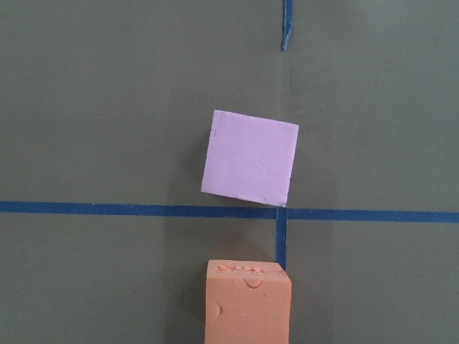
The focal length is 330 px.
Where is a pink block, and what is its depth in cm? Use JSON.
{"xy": [250, 157], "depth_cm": 23.8}
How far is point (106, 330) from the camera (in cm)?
29.1
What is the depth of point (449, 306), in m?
0.302
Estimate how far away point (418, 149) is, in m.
0.303
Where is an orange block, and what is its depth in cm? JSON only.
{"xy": [249, 301], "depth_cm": 22.5}
